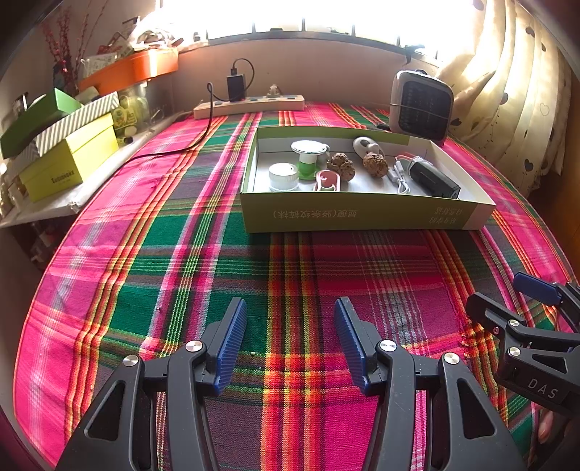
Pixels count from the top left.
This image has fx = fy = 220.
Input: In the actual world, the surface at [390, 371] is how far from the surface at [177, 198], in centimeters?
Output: I get 22.4 cm.
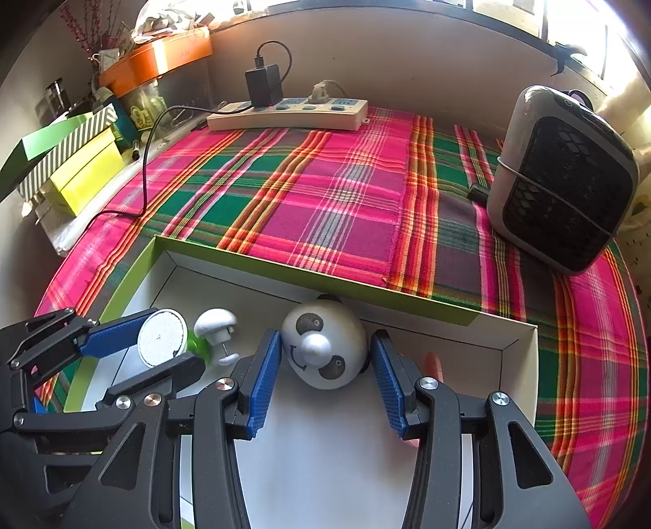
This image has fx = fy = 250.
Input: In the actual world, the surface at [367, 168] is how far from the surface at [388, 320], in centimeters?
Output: I get 16.2 cm.
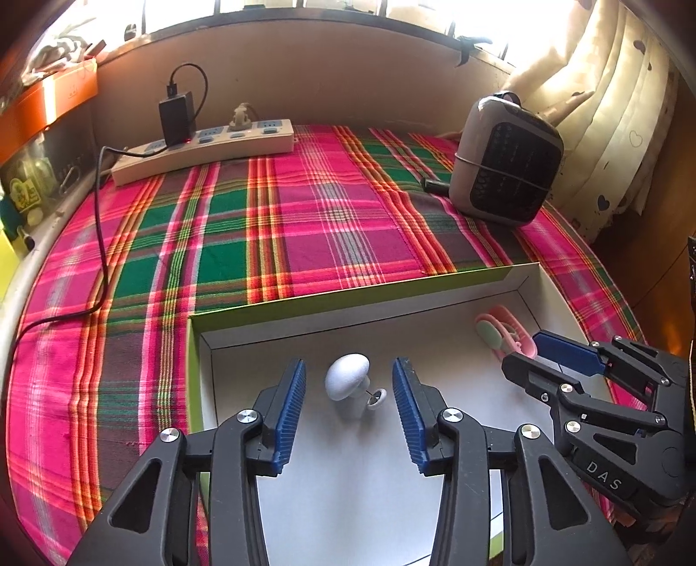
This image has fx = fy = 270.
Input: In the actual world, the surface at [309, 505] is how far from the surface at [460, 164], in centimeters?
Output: I get 28.7 cm.
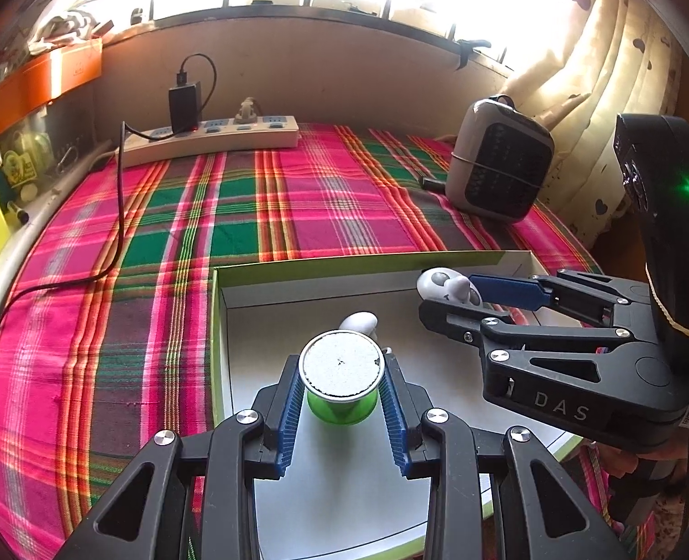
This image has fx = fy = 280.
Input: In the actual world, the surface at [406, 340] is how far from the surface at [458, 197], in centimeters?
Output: I get 18.8 cm.
